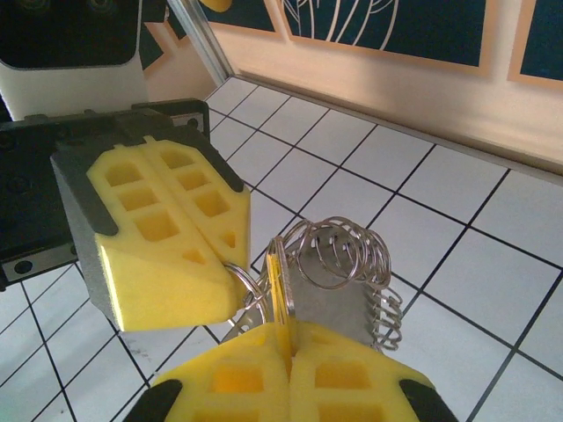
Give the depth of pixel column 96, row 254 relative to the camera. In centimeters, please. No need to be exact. 10
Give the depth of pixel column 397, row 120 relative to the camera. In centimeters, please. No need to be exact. 56
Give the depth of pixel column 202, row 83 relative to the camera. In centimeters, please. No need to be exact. 82
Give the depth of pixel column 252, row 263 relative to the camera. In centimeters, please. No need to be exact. 49
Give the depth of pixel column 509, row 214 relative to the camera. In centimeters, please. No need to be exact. 40
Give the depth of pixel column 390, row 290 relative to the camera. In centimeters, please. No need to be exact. 40
